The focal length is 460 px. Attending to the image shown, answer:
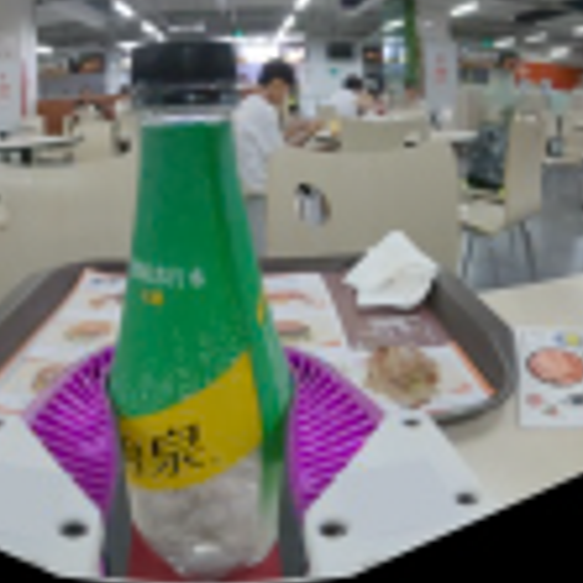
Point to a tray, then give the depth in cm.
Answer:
(485, 323), 35.4 cm

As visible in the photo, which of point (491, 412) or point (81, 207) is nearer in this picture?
point (491, 412)

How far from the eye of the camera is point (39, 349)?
34.2 cm

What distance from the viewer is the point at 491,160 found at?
228.2 cm

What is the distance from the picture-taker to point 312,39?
662.1 cm

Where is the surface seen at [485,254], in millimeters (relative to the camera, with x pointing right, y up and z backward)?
(1269, 170, -2796)

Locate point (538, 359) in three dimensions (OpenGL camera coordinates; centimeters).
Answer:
(20.7, -6.9, -33.9)

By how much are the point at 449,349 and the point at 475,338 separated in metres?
0.024

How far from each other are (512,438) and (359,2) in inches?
304.39

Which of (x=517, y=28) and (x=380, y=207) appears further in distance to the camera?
(x=517, y=28)

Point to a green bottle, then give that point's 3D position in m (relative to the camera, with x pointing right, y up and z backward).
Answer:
(191, 328), at (-0.021, -0.008, -0.098)

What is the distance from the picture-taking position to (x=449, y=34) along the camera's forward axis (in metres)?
5.876

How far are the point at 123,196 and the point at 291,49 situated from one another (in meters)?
7.031

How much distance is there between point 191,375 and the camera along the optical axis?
0.099 m

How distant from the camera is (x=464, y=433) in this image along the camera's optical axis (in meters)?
0.277

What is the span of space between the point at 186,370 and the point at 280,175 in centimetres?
58.3

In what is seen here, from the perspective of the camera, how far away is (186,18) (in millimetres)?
6475

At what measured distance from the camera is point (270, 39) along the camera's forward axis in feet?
21.902

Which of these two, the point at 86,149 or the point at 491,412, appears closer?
the point at 491,412
